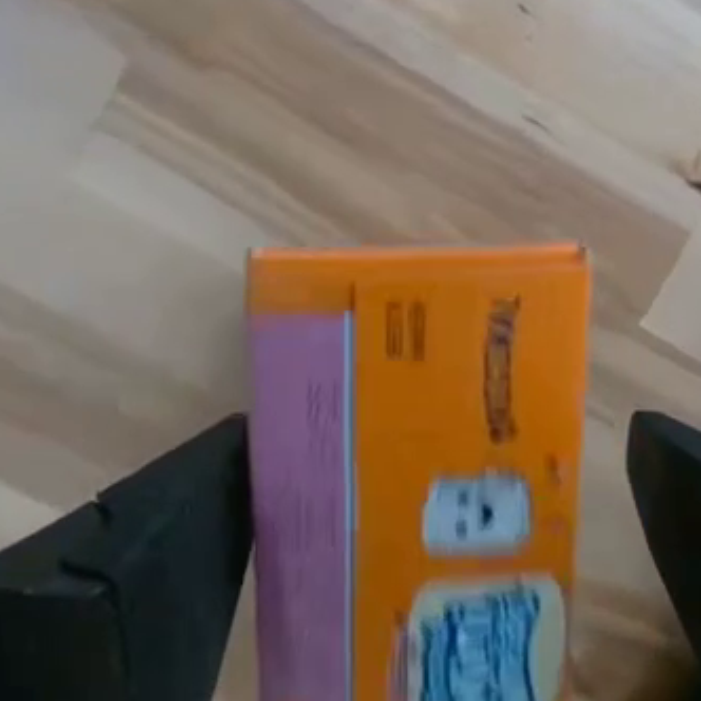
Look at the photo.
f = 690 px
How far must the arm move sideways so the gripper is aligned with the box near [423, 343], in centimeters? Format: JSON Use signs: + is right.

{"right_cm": -0.6}

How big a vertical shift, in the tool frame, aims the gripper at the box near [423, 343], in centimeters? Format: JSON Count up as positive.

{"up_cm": 2.3}

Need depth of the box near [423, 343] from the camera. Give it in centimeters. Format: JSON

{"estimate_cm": 8.6}

